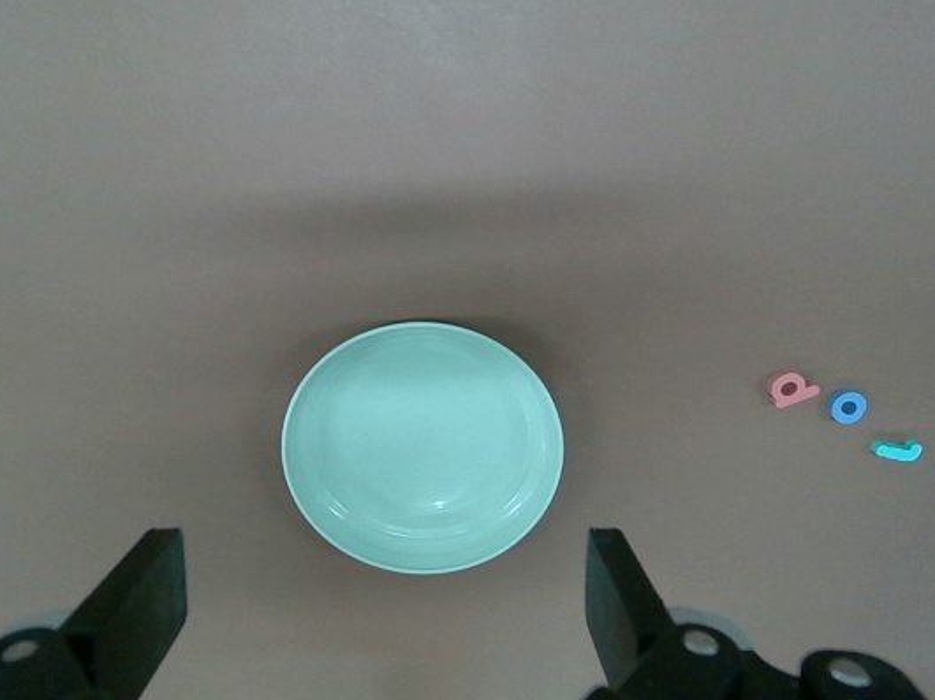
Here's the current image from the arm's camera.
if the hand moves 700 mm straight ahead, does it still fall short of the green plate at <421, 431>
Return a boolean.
False
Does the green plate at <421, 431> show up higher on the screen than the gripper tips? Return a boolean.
True
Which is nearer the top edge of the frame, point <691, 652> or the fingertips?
The fingertips
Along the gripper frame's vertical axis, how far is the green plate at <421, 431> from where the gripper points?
74 mm down
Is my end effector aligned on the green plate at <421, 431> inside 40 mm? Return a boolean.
False
